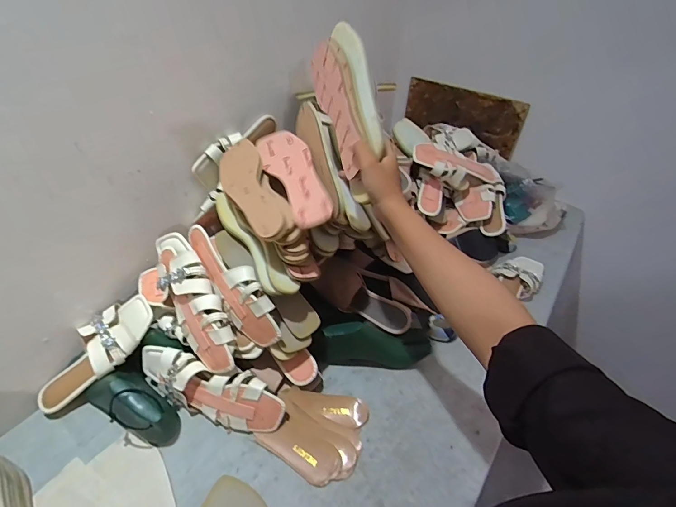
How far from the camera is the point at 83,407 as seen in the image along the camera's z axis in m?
0.66

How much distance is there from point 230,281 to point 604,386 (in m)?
0.51

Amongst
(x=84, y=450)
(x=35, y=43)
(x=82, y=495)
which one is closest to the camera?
(x=35, y=43)

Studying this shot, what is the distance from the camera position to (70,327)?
635mm

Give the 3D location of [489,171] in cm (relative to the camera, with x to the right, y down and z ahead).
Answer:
(37.4, -20.2, 88.7)

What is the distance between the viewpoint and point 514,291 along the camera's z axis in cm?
83.4

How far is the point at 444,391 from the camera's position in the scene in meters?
0.67

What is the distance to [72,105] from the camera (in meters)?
0.50

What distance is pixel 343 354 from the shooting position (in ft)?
2.34

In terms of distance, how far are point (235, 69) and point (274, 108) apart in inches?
5.18

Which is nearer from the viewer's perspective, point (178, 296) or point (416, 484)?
point (416, 484)

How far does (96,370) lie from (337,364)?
0.42 meters

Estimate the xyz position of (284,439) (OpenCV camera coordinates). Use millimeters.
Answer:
(-89, 310, 598)

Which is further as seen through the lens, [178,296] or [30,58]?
[178,296]

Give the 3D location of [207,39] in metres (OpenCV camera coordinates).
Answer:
(-0.229, -0.375, 0.629)

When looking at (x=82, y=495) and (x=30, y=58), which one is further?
(x=82, y=495)

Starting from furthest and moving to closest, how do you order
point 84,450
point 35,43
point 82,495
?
point 84,450
point 82,495
point 35,43

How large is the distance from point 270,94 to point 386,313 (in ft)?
1.76

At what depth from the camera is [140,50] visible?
0.56m

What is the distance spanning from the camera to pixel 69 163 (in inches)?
20.62

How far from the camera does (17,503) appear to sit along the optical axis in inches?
20.37

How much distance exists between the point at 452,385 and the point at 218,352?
1.398 ft

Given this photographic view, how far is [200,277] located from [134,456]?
307 millimetres
